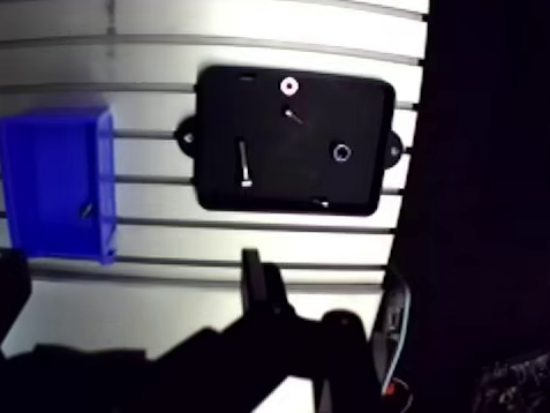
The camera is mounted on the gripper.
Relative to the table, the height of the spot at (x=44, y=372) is 14.8 inches.
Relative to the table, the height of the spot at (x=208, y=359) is 14.6 inches.
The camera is 17.6 inches above the table.
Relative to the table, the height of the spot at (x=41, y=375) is 14.9 inches.
